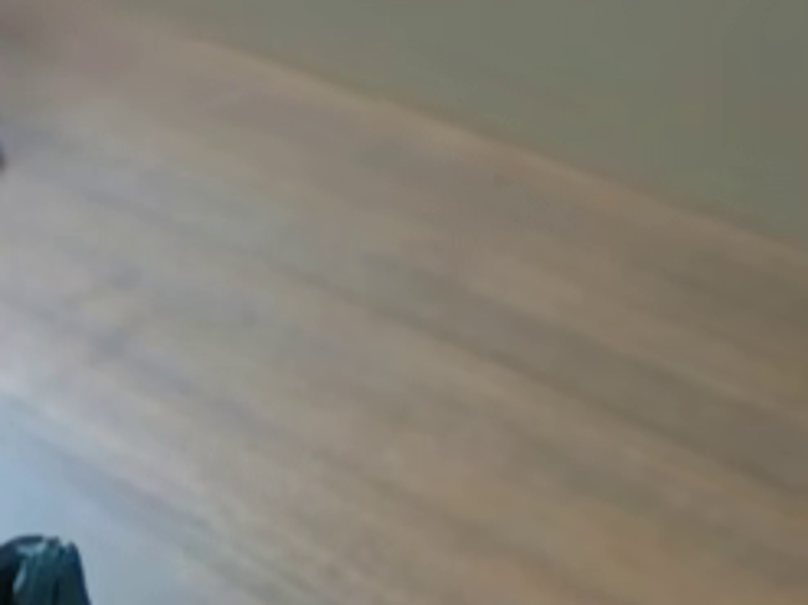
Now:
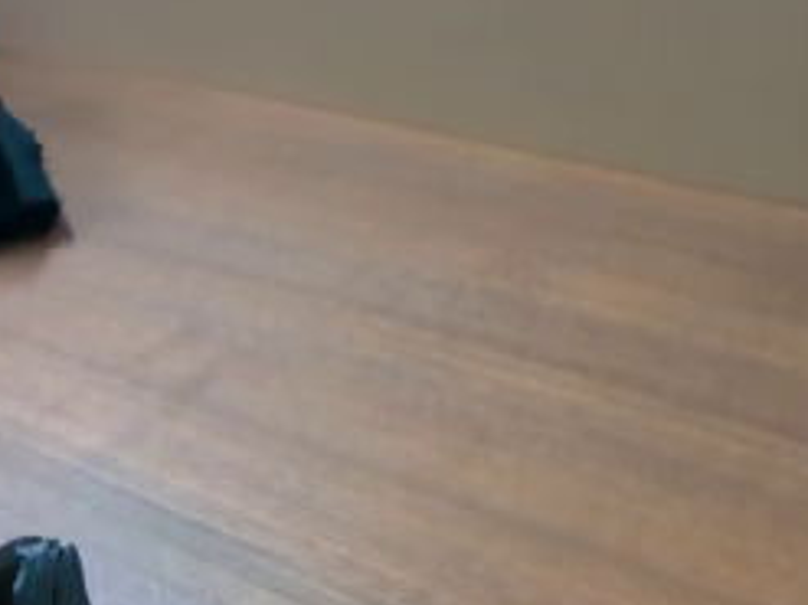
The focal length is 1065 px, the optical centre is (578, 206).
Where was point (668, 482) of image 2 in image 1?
[574, 482]
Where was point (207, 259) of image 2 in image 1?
[140, 206]
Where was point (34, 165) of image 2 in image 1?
out of view
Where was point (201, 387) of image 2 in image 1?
[126, 339]
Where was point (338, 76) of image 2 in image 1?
[286, 29]
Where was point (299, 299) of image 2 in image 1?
[230, 258]
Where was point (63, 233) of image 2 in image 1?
out of view
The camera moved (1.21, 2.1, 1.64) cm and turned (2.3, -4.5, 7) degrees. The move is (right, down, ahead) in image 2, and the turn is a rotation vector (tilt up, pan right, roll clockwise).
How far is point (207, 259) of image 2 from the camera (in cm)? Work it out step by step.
Match in image 1: (140, 206)
Lens distortion: small
With the camera's turn undone = (140, 206) rotated by (-2.3, 4.5, -7) degrees = (240, 295)
Parallax in y = 295 − 259 = 36 px
Pixels from centre = 295 − 206 = 89 px
Depth = (focal length × move down − pixels from centre × move ahead) ÷ parallax = (1065 × 2.1 − 89 × 1.64) ÷ 36 = (2236.5 − 145.96) ÷ 36 = 2090.54 ÷ 36 = 58.1 cm
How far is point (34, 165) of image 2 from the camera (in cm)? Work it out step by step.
Match in image 1: out of view, so can't triangulate
Depth ≈ 60.7 cm
